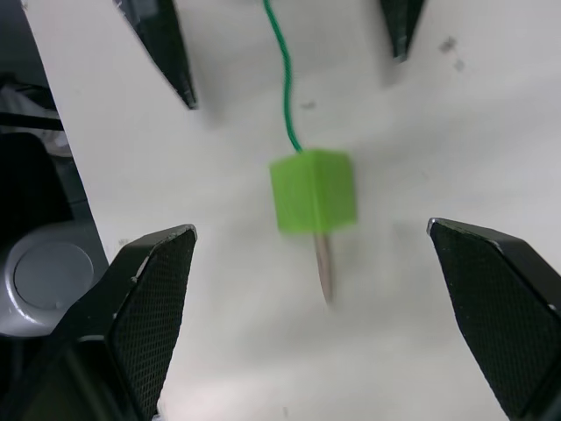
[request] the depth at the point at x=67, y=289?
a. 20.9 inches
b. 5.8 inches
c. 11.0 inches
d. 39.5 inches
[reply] c
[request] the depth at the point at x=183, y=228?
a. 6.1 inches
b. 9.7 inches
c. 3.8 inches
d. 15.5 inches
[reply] c
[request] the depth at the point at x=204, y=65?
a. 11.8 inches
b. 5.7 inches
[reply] b
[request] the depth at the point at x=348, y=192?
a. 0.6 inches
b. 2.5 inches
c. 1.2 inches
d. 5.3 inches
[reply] d
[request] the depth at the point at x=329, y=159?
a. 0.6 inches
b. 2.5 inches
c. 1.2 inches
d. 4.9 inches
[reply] d
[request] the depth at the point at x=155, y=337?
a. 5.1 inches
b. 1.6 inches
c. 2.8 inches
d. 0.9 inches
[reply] c
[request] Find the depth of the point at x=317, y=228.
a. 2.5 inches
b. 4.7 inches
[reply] b
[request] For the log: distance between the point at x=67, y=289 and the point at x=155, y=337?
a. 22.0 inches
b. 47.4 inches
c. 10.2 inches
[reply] c
